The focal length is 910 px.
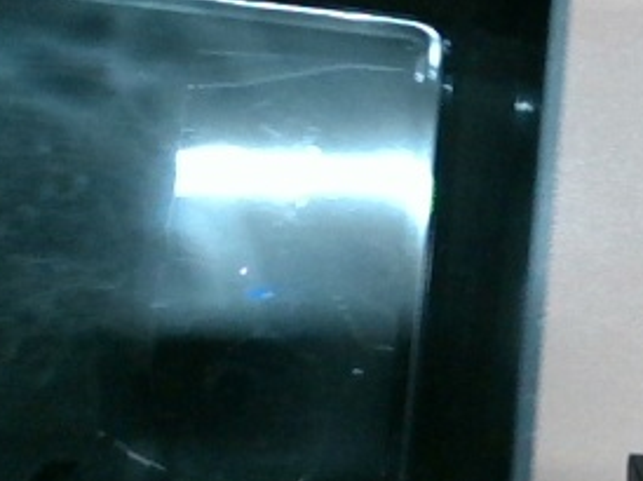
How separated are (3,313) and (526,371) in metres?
0.152

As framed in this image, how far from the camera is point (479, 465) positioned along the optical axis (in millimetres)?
193

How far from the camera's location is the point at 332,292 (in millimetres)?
261

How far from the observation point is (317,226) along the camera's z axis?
0.262 m

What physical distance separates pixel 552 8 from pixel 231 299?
0.129m

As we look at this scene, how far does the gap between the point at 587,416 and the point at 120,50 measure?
17.0 centimetres

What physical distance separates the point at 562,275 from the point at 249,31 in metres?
0.115

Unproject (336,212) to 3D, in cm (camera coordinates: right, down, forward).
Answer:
(0.5, -0.8, 26.2)

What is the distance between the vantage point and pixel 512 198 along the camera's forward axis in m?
0.187

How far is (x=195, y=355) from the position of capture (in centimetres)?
26.1

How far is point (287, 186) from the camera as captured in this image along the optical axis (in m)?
0.262

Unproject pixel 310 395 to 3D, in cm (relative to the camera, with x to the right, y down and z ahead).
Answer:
(-0.2, 4.3, 26.1)

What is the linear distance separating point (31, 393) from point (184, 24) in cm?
10.9

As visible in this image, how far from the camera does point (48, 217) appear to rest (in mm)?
261

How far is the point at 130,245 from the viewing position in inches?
10.27

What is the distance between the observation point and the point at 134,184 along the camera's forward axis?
26.1 cm

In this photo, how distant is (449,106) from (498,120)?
0.174 feet

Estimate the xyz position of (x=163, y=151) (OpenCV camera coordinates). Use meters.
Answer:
(-0.044, -0.026, 0.261)
